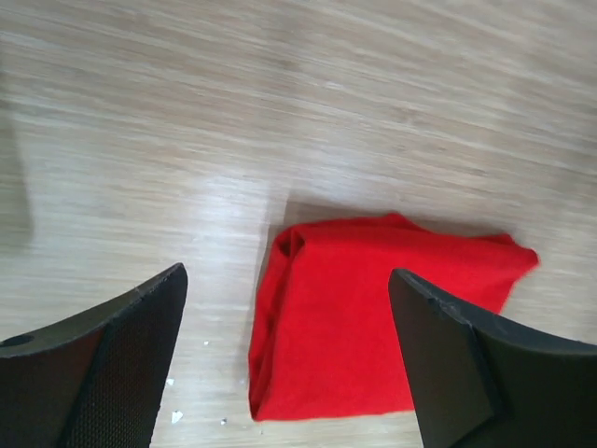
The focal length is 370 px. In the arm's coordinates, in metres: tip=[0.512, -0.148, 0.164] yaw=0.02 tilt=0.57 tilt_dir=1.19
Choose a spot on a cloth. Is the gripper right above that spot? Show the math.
Cloth: at (326, 358)
Where the gripper would land: (247, 187)
Offset right in the image ≈ 0.058 m
Offset up in the image ≈ -0.146 m
Image right, in the arm's axes = (cos(yaw), sin(yaw)) = (cos(0.02), sin(0.02)) = (1.000, 0.020)
Image up, in the arm's axes = (-sin(yaw), cos(yaw)) = (-0.020, 1.000)
Move = offset right * image right + offset up * image up = 0.058 * (1.000, 0.020) + (-0.146) * (-0.020, 1.000) = (0.061, -0.145) m
Target = tip + move = (0.512, -0.148) + (0.061, -0.145) = (0.573, -0.293) m
Length of the move = sqrt(0.061^2 + (-0.145)^2) = 0.157 m
Lined up (within 0.02 m)? 0.157 >= 0.02, so no
